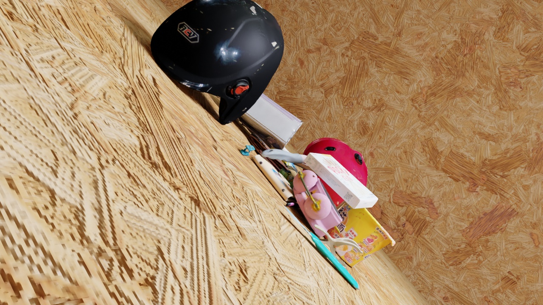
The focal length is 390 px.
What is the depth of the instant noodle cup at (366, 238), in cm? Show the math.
Edge pixels: (342, 203), (382, 248)
True size: about 13.3 cm
Size in the image = sqrt((382 - 342)^2 + (248 - 203)^2) = 60 px
Depth = focal length * true size / size in the image = 390 * 13.3 / 60 = 86.5 cm
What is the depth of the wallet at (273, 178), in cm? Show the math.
Edge pixels: (256, 154), (293, 199)
True size: about 12.2 cm
Size in the image = sqrt((293 - 256)^2 + (199 - 154)^2) = 58 px
Depth = focal length * true size / size in the image = 390 * 12.2 / 58 = 82.0 cm
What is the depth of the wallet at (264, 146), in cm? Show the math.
Edge pixels: (249, 134), (285, 169)
True size: about 13.1 cm
Size in the image = sqrt((285 - 249)^2 + (169 - 134)^2) = 50 px
Depth = focal length * true size / size in the image = 390 * 13.1 / 50 = 102.2 cm
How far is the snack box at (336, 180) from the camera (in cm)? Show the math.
Edge pixels: (310, 152), (369, 207)
True size: about 17.2 cm
Size in the image = sqrt((369 - 310)^2 + (207 - 152)^2) = 81 px
Depth = focal length * true size / size in the image = 390 * 17.2 / 81 = 82.8 cm
